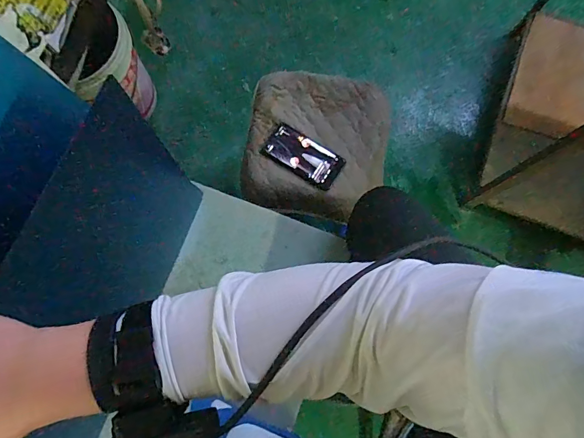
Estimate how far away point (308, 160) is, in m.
0.80
